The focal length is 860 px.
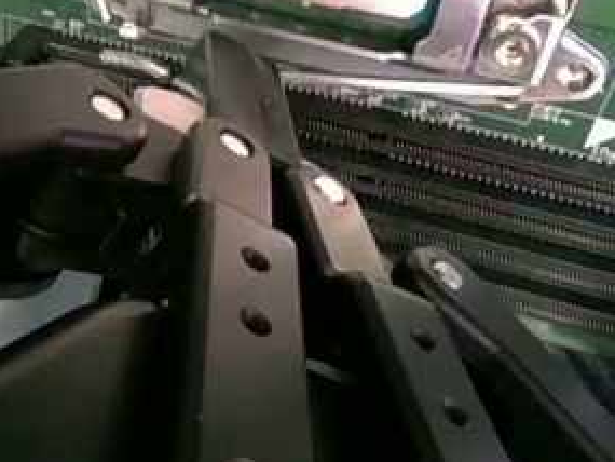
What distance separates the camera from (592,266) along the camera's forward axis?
0.587 feet

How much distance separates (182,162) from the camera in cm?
11.3

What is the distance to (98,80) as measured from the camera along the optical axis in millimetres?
114

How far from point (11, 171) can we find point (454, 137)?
0.095 meters

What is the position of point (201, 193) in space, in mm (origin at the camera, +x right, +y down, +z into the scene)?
(-13, -5, 103)

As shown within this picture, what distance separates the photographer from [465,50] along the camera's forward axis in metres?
0.151

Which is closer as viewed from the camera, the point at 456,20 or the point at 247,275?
the point at 247,275

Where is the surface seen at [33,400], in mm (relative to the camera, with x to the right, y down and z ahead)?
(-24, 15, 73)

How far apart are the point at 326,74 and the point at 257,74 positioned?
2.0 cm

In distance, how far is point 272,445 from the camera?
0.073 m

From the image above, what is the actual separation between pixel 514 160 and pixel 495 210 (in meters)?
0.012

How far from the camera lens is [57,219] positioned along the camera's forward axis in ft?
0.352

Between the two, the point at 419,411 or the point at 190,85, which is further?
the point at 190,85

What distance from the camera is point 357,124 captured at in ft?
0.550

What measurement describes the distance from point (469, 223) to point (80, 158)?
96 mm

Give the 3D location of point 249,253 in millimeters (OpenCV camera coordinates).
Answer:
(-7, 2, 98)

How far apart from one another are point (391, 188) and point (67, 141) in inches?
3.45

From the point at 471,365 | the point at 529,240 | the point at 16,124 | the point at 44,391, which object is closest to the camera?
the point at 44,391

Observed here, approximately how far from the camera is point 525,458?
111mm

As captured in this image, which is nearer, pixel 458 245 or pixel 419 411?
pixel 419 411

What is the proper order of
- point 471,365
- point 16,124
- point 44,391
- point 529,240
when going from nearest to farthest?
point 44,391
point 16,124
point 471,365
point 529,240

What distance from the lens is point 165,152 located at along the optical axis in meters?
0.117

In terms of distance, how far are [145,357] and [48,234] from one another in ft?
0.101
